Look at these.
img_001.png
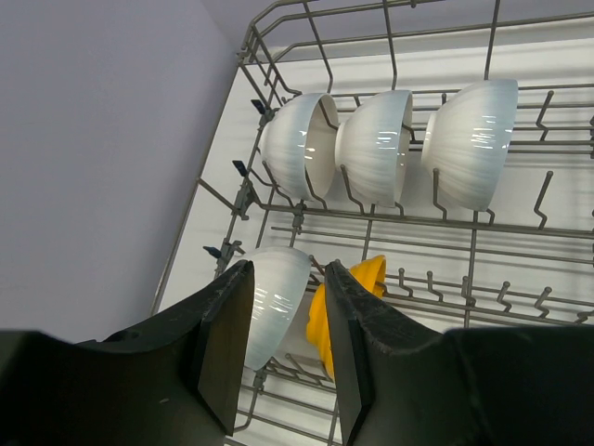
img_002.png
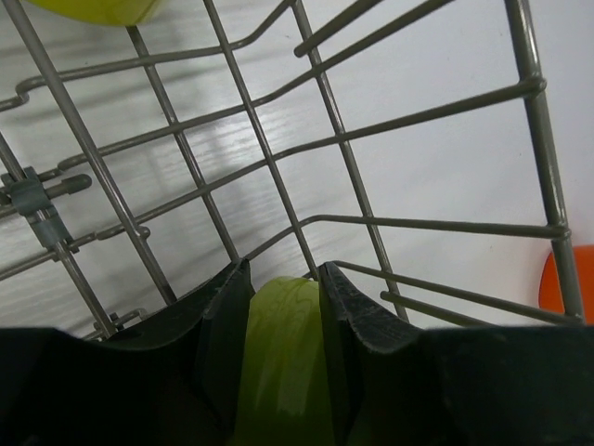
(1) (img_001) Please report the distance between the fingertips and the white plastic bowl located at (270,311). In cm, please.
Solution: 15.2 centimeters
